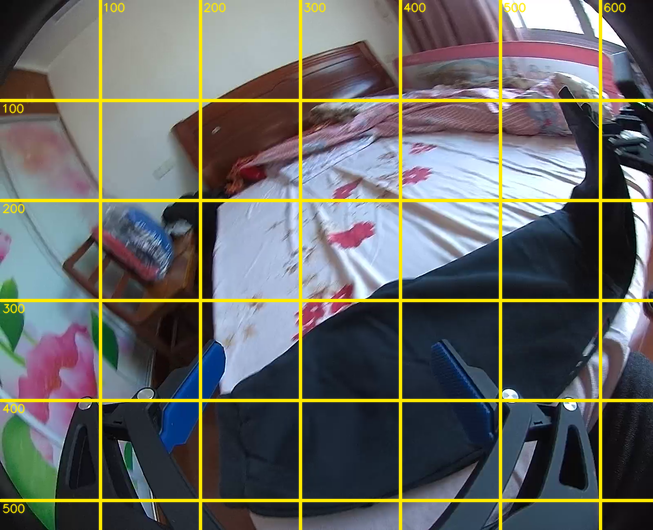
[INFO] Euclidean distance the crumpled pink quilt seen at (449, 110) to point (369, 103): 646 millimetres
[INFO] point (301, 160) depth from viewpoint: 1175 millimetres
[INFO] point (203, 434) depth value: 853 millimetres
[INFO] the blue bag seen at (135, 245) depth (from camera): 921 millimetres
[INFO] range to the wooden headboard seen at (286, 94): 1532 millimetres
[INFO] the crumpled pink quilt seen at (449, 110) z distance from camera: 741 millimetres
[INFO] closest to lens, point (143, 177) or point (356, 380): Point (356, 380)
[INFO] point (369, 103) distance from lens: 1223 millimetres
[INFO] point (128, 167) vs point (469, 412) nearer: Point (469, 412)
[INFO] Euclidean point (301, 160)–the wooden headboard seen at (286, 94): 878 millimetres
